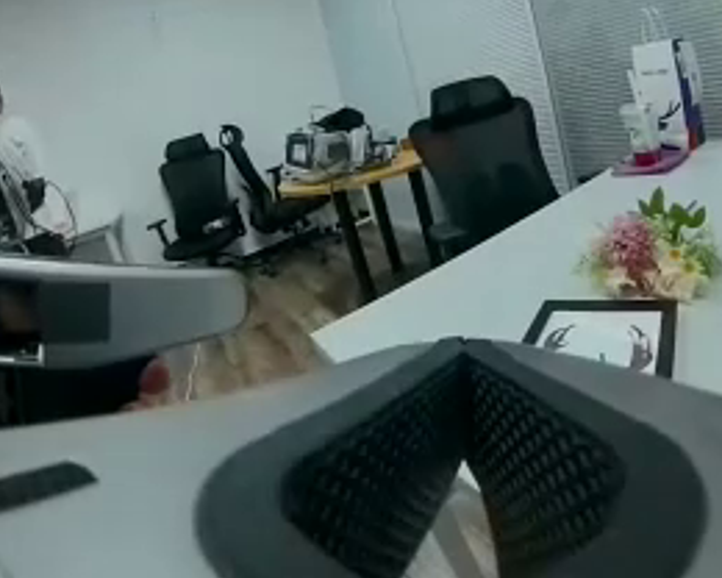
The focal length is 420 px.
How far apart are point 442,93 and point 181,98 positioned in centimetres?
259.6

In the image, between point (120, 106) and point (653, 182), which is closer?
point (653, 182)

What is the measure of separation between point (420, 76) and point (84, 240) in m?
2.544

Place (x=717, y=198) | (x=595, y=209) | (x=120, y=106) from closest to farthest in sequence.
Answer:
(x=717, y=198) < (x=595, y=209) < (x=120, y=106)

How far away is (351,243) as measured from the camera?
7.397 feet

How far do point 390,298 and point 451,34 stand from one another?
6.446ft

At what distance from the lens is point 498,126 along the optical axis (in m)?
1.488

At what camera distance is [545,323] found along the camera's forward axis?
442 mm

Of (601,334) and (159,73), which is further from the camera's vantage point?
(159,73)

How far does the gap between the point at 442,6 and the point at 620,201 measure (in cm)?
187.4

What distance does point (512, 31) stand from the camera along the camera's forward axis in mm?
1605

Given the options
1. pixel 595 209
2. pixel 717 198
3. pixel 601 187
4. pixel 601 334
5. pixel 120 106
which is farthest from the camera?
pixel 120 106

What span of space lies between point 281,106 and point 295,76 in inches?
12.01

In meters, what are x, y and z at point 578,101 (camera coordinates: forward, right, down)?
(1.501, 0.926, -0.769)

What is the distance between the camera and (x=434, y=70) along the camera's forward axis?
2.243 meters

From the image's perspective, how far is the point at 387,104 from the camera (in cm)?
288.3

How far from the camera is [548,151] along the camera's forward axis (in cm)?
177.3

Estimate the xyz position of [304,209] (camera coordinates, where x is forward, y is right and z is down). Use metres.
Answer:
(3.313, -0.455, -0.598)

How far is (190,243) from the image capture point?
317.7cm

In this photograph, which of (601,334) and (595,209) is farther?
(595,209)

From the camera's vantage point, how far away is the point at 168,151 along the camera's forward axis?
3.187 metres

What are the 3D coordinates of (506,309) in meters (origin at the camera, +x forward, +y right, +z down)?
(0.518, 0.179, 0.032)

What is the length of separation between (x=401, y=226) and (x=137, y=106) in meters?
2.331
